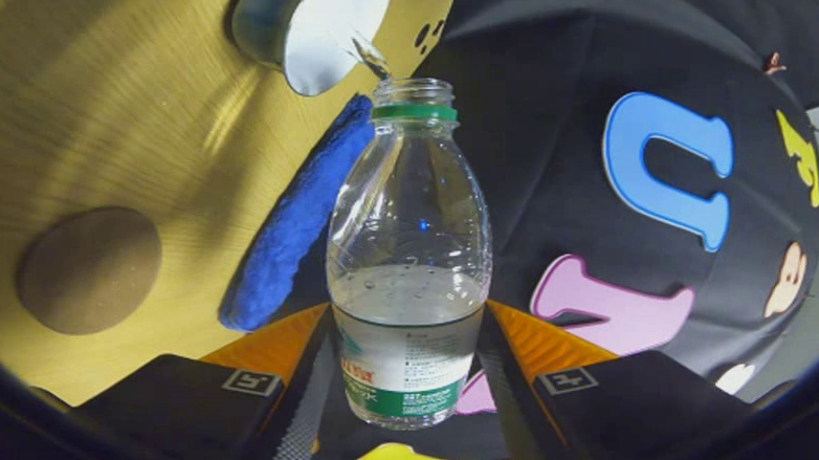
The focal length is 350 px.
> Tell me how wide the bottle at (x=407, y=242) is. Give it in inches. Round it.
2
> What's the camera depth reading for the bottle at (x=407, y=242), in inches? Round it.
4
